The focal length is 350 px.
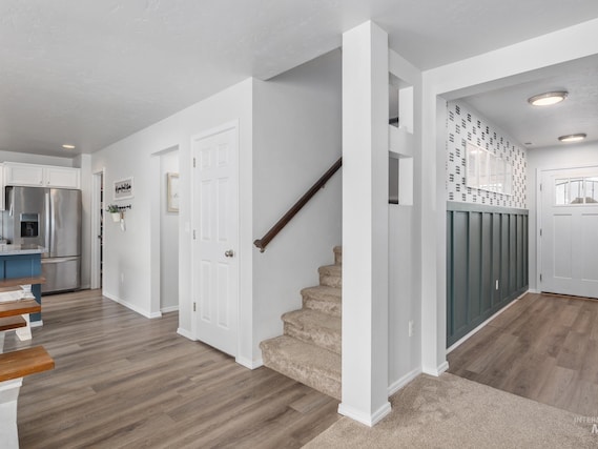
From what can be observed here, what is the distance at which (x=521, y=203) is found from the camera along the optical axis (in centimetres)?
545

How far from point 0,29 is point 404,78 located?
262cm

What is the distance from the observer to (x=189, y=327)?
12.1 feet

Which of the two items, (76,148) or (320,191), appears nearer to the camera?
(320,191)

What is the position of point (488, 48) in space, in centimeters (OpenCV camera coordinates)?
(128, -118, 237)

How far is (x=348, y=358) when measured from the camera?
2194 millimetres

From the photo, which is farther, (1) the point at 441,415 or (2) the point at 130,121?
(2) the point at 130,121

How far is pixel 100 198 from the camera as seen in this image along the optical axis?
6234mm

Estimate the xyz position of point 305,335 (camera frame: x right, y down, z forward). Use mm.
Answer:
(54, 920, 2918)

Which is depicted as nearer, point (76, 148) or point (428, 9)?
point (428, 9)

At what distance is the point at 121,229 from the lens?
5.11 metres

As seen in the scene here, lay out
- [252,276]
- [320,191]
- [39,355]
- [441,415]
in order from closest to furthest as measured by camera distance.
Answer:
1. [39,355]
2. [441,415]
3. [252,276]
4. [320,191]

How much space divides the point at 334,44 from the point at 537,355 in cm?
311

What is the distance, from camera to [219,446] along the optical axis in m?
1.91

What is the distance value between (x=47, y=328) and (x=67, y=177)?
10.2ft

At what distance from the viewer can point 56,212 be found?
5.81m

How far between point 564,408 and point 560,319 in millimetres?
2475

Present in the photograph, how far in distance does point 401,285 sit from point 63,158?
6695 mm

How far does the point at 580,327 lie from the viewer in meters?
3.91

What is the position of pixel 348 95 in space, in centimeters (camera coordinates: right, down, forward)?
(31, -80, 219)

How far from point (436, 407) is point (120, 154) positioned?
498 centimetres

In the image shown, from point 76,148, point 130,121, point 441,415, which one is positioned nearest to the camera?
point 441,415

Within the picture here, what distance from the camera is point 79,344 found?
3491 mm
